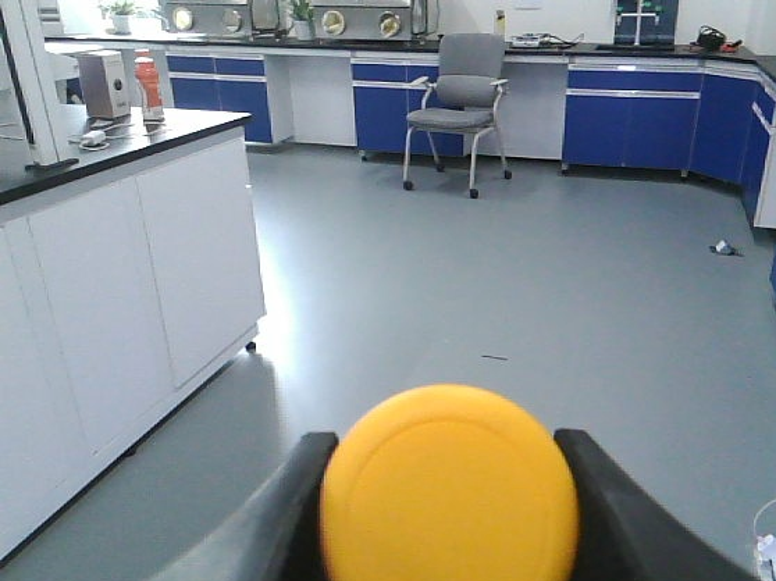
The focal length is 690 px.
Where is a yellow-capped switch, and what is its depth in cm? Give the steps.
Location: (448, 521)
Edge pixels: (320, 523), (579, 523)
Size in the image = 579 − 320 = 259 px
Physical size ≈ 3.7 cm
Depth = focal length × physical size / size in the image = 690 × 3.7 / 259 = 9.9 cm
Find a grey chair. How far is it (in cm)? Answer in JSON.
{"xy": [462, 97], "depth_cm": 442.9}
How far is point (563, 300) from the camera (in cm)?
278.2
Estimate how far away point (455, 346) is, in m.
2.426
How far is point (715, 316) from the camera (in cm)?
264.5
